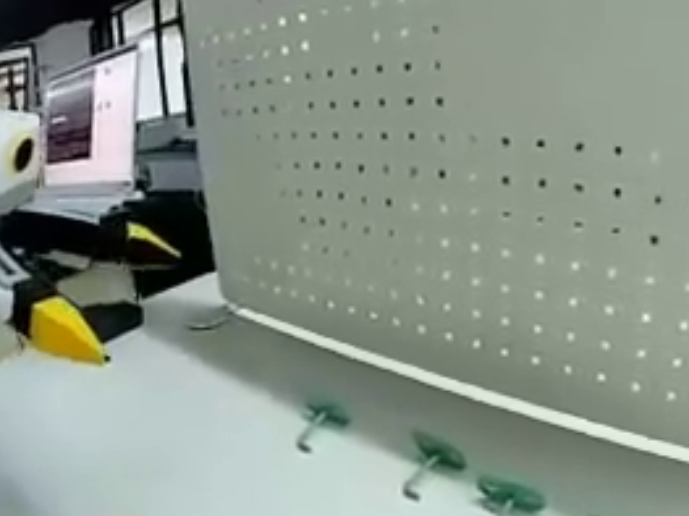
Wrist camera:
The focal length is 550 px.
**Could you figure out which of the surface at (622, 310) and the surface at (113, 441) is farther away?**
the surface at (113, 441)

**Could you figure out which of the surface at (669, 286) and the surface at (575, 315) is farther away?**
the surface at (575, 315)

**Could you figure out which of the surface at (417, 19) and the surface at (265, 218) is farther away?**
the surface at (265, 218)

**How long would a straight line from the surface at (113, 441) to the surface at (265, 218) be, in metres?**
0.259 metres

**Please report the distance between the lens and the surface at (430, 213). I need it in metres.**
0.408 metres

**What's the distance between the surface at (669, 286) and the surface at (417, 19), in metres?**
0.246 metres

